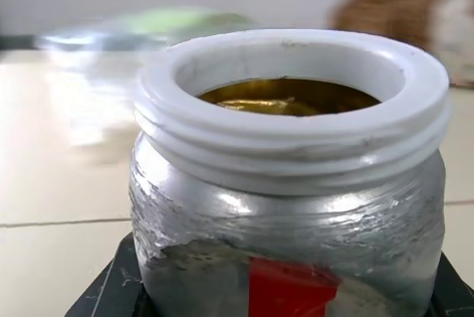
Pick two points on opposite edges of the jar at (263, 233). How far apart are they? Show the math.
Physical size ≈ 4.7 cm
Endpoints: (134, 233), (443, 233)
Size in pixels = 443 - 134 = 309 px
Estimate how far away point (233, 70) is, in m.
0.068
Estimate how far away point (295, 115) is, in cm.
6.9
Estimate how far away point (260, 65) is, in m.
0.068
